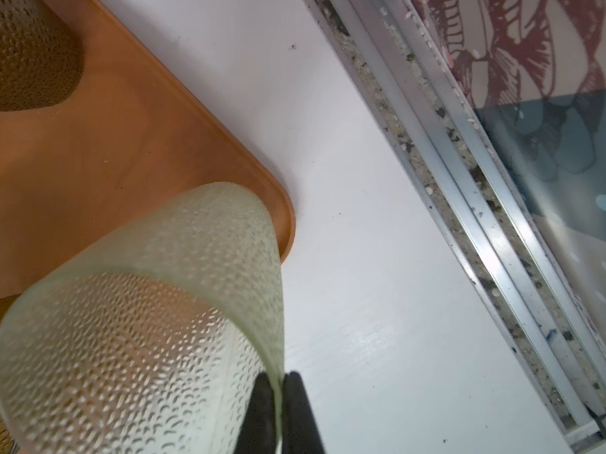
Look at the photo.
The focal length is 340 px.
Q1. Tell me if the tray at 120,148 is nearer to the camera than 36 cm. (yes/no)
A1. yes

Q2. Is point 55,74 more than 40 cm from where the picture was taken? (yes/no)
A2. no

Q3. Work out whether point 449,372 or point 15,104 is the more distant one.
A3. point 449,372

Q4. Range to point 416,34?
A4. 24 cm

